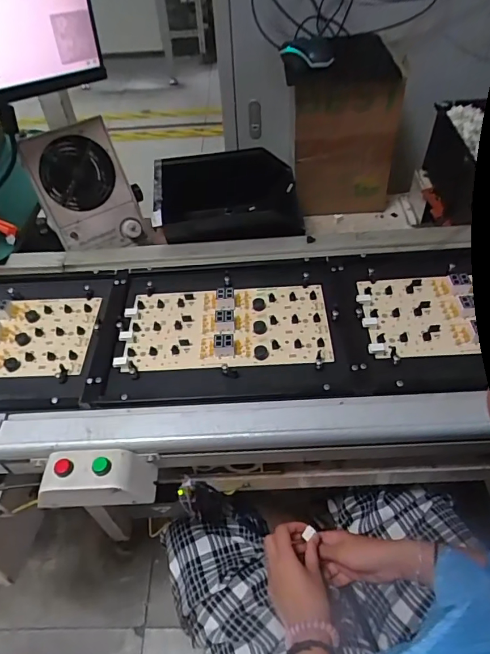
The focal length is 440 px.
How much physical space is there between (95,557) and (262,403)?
34.31 inches

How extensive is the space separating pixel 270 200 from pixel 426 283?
0.344 meters

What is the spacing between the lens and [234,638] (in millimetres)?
532

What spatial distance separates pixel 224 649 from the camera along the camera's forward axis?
537 mm

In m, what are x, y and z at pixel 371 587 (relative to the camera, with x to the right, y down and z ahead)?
(0.173, 0.355, 0.600)

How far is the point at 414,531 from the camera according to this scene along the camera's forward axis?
594 mm

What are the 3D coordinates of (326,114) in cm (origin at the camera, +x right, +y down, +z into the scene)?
(13.9, -36.2, 75.0)

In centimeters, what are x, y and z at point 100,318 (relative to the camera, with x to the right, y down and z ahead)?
(-19.8, -1.1, 60.0)

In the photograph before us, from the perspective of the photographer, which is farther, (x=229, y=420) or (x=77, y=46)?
(x=77, y=46)

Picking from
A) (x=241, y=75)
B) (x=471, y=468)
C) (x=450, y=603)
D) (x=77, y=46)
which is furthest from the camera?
(x=241, y=75)

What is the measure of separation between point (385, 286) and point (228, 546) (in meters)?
0.427

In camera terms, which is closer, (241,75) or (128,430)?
(128,430)

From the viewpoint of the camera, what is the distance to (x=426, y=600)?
546 millimetres

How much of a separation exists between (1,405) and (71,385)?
0.080 meters

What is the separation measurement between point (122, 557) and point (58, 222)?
33.67 inches

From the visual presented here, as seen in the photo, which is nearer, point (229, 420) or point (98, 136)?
point (229, 420)

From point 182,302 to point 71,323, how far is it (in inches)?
6.08

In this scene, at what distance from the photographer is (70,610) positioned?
1019mm

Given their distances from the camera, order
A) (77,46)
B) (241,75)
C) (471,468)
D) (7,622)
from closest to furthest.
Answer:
(471,468)
(77,46)
(241,75)
(7,622)

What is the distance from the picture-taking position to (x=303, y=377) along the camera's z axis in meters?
0.509

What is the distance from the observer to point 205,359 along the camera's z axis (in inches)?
21.41

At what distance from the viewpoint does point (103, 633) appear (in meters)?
1.033

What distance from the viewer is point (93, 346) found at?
0.570 metres
